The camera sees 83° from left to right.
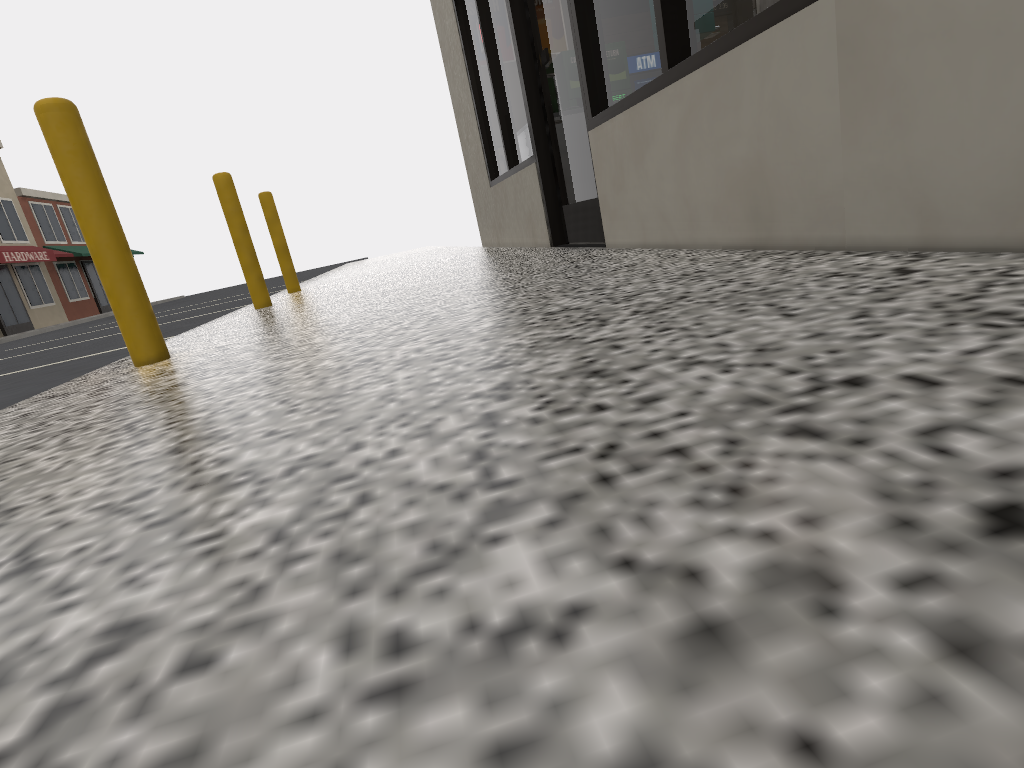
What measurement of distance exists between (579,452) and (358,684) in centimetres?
30.8

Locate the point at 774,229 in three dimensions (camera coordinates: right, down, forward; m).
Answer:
(0.731, -0.430, 1.618)

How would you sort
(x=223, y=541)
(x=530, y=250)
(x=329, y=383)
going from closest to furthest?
(x=223, y=541) < (x=329, y=383) < (x=530, y=250)

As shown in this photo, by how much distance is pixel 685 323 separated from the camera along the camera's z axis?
3.314 ft

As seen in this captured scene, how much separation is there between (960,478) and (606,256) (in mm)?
2184

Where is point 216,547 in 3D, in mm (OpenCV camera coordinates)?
(-273, 151, 537)

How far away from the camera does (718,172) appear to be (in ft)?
5.939

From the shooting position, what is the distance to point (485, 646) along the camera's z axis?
338 mm

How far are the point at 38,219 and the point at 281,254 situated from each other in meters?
21.356

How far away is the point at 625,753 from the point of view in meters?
0.255

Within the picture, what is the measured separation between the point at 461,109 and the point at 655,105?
4290mm

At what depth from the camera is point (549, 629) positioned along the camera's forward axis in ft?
1.117

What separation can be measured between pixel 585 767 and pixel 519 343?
915 millimetres

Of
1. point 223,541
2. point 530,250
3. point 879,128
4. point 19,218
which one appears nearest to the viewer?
point 223,541

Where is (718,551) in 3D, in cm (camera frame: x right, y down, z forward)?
(13.5, 10.9, 37.8)

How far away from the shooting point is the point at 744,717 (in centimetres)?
26.0

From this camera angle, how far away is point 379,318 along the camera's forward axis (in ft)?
6.604

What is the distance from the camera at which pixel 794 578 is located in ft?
1.114

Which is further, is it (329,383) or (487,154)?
(487,154)

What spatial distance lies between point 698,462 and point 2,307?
22775mm

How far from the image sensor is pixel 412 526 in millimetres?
498

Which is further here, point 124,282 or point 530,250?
point 530,250

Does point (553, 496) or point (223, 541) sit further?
point (223, 541)
